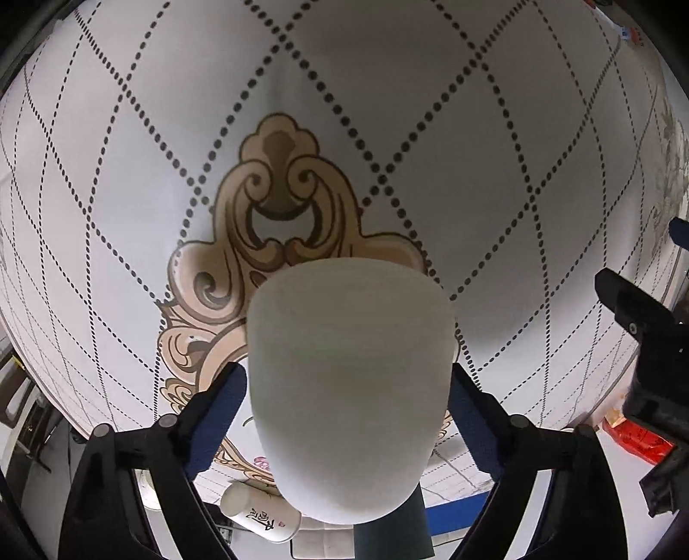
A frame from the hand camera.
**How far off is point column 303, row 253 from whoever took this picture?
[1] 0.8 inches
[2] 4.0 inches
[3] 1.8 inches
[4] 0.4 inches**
2

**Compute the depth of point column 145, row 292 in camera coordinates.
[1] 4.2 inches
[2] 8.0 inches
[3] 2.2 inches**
1

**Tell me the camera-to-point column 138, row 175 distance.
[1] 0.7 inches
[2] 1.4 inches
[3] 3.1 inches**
3

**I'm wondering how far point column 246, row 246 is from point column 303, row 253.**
0.9 inches

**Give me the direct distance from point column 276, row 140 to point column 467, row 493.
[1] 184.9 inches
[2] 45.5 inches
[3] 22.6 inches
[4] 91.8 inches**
3

